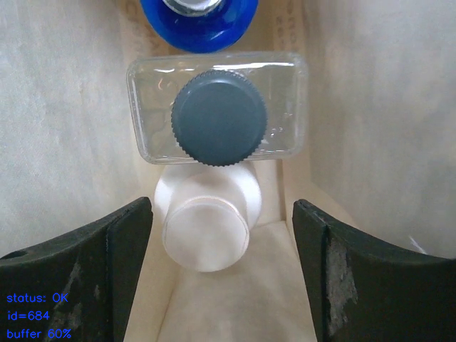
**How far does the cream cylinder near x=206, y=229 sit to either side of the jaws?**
1.1 centimetres to the left or so.

